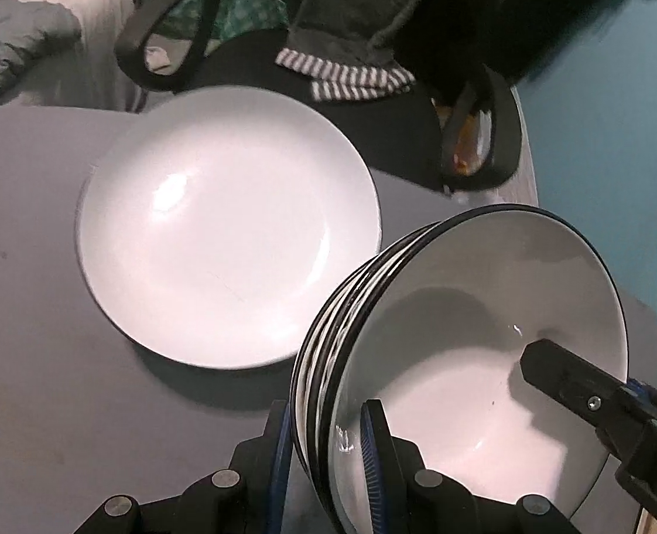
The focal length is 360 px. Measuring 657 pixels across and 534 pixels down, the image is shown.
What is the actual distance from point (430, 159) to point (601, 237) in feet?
1.163

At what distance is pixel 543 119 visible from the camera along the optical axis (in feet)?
2.425

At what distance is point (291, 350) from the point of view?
17.2 centimetres

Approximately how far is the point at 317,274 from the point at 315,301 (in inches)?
0.76

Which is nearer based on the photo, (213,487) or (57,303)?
(213,487)

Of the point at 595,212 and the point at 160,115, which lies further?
the point at 595,212

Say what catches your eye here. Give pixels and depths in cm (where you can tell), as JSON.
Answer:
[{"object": "plate", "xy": [226, 227], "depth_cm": 22.3}, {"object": "bowls", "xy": [474, 367]}]

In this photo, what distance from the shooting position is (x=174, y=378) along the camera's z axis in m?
0.194

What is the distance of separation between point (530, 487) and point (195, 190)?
0.827ft

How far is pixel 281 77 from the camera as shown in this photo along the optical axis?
0.565 meters

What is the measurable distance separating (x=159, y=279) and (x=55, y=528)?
0.189 m

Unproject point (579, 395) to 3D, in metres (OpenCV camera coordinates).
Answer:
(0.085, 0.039, 0.093)

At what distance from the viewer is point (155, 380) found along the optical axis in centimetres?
19.0

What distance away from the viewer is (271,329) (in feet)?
0.653

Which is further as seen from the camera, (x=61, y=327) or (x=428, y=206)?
(x=428, y=206)

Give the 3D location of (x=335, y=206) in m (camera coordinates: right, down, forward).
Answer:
(0.005, -0.038, 0.221)

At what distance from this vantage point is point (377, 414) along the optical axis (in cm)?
9.9

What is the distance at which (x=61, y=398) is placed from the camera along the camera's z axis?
169 mm
